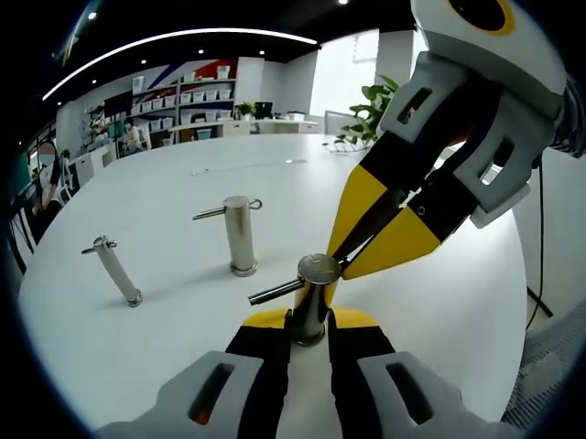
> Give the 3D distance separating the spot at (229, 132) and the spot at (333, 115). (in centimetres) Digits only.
165.9
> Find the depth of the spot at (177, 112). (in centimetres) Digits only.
344.2
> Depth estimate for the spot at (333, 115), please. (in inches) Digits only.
56.1
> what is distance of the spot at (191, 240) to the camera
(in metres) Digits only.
0.185
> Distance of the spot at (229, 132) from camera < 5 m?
yes
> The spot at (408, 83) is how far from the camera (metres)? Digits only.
0.069
